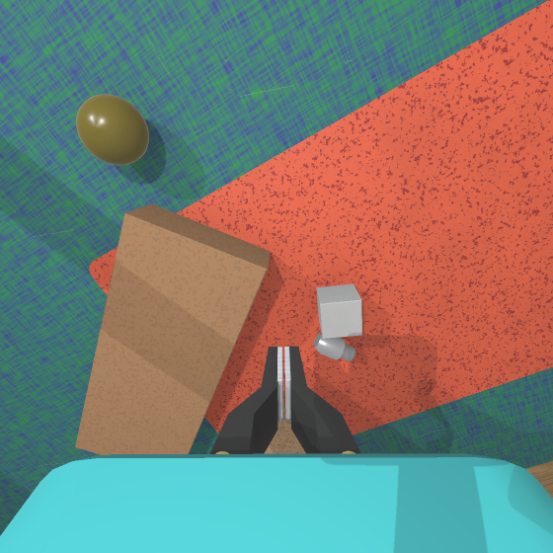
pixel (4, 125) depth value: 8.7 inches
viewer distance to the ball @ (113, 129): 7.2 inches
the box @ (166, 332) distance from viewpoint: 9.0 inches
closer to camera (pixel (127, 110) vs pixel (539, 251)): Pixel (127, 110)
depth reading for pixel (200, 383): 9.7 inches
the plug @ (334, 348) camera distance: 10.2 inches
the block @ (340, 311) distance from viewpoint: 9.1 inches
Euclidean the box @ (166, 332)–the plug @ (334, 348): 5.5 inches
